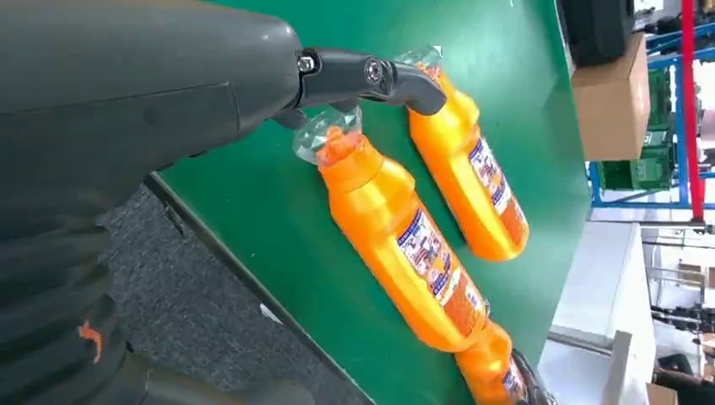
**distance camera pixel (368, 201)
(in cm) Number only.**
28.6

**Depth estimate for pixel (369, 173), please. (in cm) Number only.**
28.4

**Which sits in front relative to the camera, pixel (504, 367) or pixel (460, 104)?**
pixel (460, 104)

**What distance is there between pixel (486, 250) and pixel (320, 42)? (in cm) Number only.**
31.3

